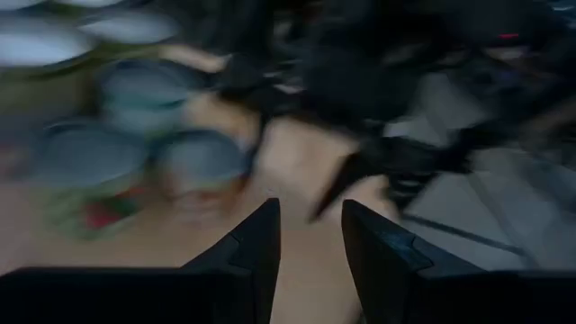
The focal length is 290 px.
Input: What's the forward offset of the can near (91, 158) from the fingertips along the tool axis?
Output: 0.075 m
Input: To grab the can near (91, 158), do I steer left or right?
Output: Left
